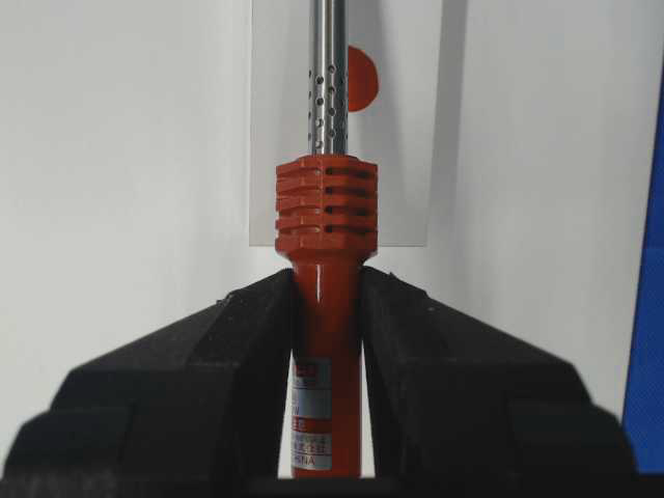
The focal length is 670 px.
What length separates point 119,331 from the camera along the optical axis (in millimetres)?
216

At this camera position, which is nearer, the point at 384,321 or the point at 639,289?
the point at 384,321

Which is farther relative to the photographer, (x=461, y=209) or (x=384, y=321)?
(x=461, y=209)

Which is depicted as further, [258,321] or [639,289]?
[639,289]

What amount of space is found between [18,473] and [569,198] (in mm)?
199

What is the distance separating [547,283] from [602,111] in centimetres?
6.0

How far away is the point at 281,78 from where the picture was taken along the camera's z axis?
7.44 inches

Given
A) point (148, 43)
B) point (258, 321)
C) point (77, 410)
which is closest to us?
point (77, 410)

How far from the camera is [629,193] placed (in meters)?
0.228

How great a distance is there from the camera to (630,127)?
0.734ft

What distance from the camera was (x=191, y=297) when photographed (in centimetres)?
21.7

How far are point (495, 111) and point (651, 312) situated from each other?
3.70 inches

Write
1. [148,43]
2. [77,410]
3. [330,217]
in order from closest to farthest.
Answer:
[77,410], [330,217], [148,43]

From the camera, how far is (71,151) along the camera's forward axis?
0.204 meters

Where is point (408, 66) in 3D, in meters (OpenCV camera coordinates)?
(0.023, -0.056, 0.197)

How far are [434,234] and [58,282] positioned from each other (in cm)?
12.1

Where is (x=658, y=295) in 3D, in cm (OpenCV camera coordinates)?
(11.8, 1.3, 24.0)

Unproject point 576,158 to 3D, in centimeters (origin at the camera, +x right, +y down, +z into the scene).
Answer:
(8.2, -3.3, 22.3)

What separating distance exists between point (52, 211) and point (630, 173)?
0.188m

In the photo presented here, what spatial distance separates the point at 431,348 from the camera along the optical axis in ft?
0.299

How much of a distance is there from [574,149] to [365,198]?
10.3 cm

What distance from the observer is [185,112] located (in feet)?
0.675

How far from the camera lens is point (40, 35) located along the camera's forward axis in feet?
0.647
